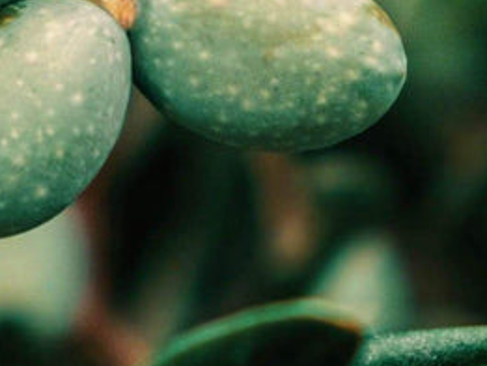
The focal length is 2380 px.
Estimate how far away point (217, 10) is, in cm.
16.8
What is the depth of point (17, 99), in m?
0.165
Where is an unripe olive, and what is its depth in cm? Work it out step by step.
Location: (265, 53)
Edge pixels: (133, 30), (403, 79)
Size in the image = √((403 − 133)² + (79 − 30)²) = 274 px
Actual size ≈ 1.9 cm
Distance from the camera = focal length × actual size ÷ size in the image = 2380 × 1.9 ÷ 274 = 16.5 cm
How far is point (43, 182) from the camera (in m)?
0.165
